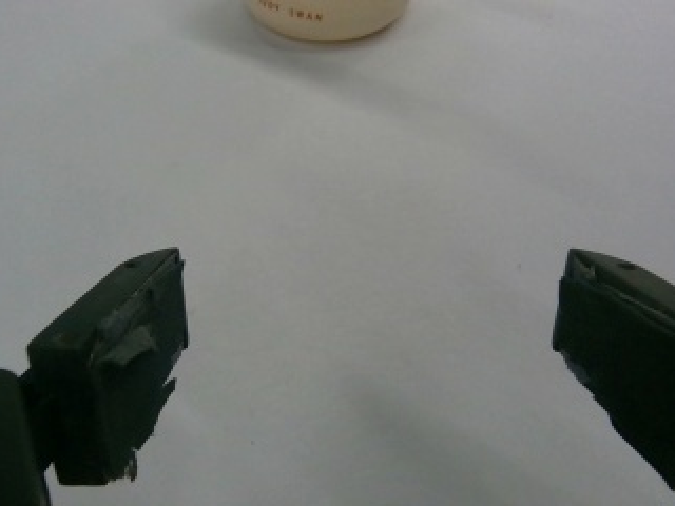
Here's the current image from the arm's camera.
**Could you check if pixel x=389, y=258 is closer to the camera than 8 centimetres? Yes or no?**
no

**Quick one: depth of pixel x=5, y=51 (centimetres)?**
24.7 centimetres

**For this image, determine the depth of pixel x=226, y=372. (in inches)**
6.1 inches

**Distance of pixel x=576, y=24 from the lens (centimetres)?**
27.1 centimetres

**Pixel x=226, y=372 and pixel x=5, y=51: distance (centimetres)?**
23.1 centimetres

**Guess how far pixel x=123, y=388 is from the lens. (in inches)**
2.8 inches

